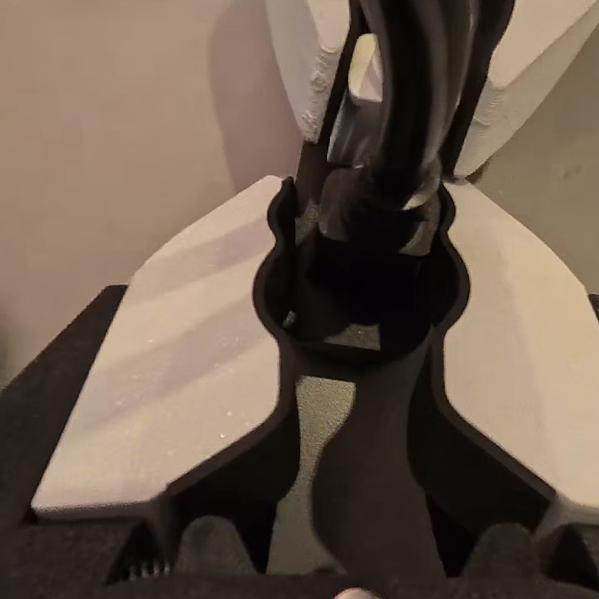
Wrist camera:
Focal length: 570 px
**Question:** Is the spot at pixel column 503, row 8 in excess of 2 in from the lens? Reply YES or NO.
**Answer:** YES

**Question:** how far is it the black plug located at column 352, row 235 to the spot at pixel column 503, row 8
I need it in inches. Roughly is fine.
**Answer:** It comes to 2 in.

**Question:** Give me the depth of the spot at pixel column 52, row 446. I need it in inches. Roughly is fine.
**Answer:** Somewhere near 3 in.

**Question:** What is the distance between the camera and the spot at pixel column 403, row 537? I need it in inches. Roughly is fine.
**Answer:** The depth is 6 in.

**Question:** Estimate how far from the lens the black plug located at column 352, row 235 is. I need it in inches. Roughly is fine.
**Answer:** The camera is 4 in from the black plug located at column 352, row 235.

**Question:** Estimate depth: the spot at pixel column 219, row 2. I need it in inches. Roughly is fine.
**Answer:** About 7 in from the camera.

